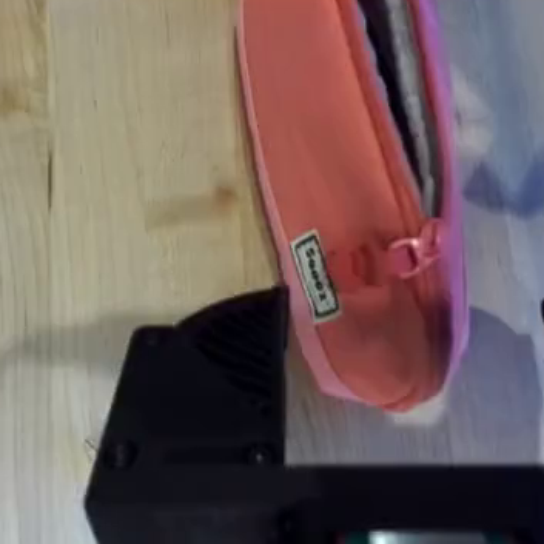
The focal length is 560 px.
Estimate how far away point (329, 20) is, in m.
0.212
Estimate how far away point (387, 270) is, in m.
0.206
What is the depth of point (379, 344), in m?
0.216
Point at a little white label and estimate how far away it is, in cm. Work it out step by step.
Pixel: (315, 278)
Opposite edges: (302, 235), (327, 319)
Size in pixels = sqrt((327 - 302)**2 + (319 - 235)**2) = 88 px
Actual size ~ 3.7 cm
Depth = focal length * actual size / size in pixels = 560 * 3.7 / 88 = 23.5 cm
